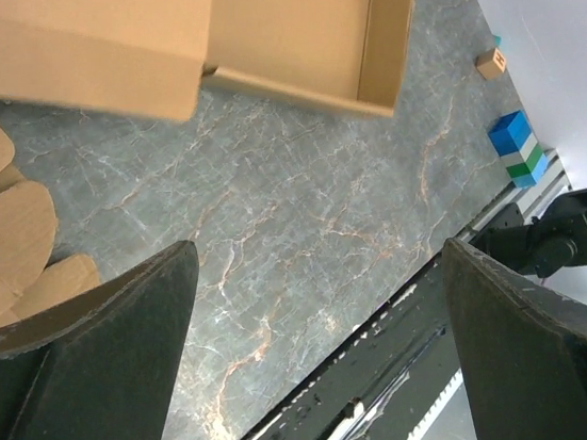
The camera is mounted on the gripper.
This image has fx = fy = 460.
(1) Relative to my fingertips, how far to the side is the box @ (88, 21)?
a. right: 14 centimeters
b. left: 14 centimeters
Solution: b
(2) Along the approach direction, how far is the box @ (88, 21) past the fingertips?
a. 31 centimeters
b. 17 centimeters
Solution: b
